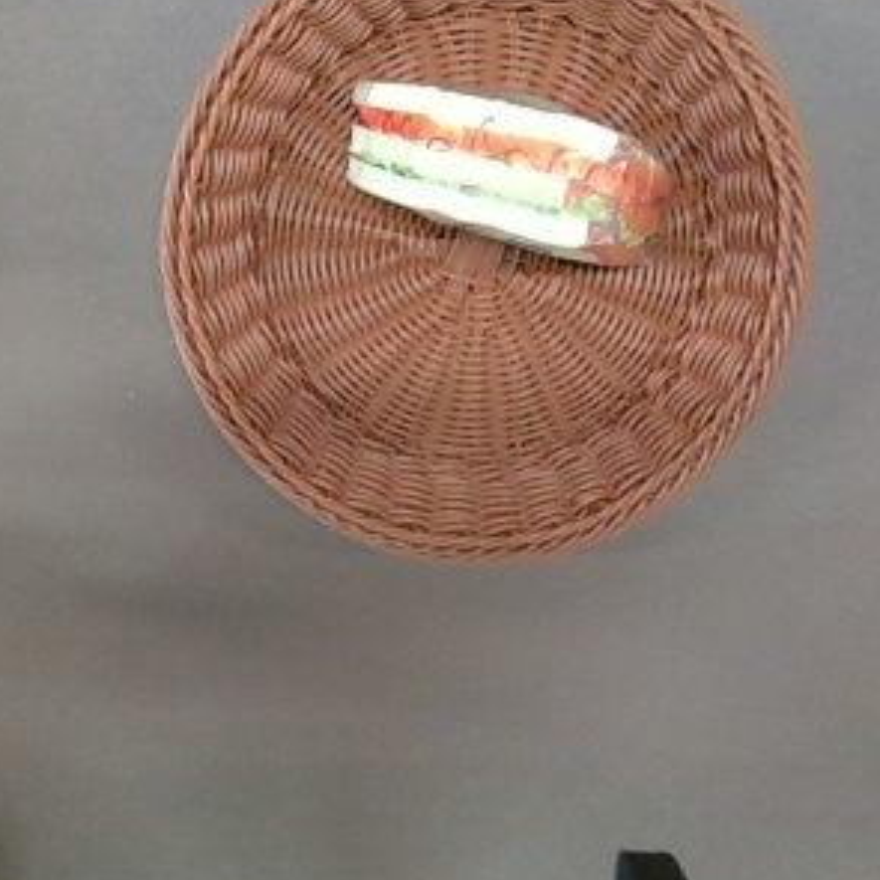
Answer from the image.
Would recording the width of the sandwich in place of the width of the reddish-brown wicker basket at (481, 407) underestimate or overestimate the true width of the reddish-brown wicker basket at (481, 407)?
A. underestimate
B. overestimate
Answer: A
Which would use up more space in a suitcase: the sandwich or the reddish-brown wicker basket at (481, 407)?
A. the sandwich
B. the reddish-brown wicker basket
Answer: B
